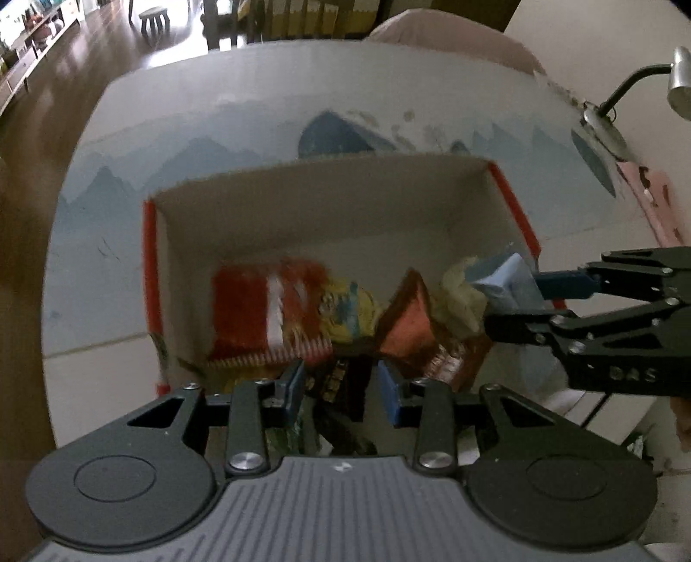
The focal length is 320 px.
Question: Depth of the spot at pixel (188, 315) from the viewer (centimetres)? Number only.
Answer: 23.5

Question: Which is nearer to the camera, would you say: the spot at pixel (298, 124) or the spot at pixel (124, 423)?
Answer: spot at pixel (124, 423)

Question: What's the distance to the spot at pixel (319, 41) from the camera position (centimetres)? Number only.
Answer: 46.3

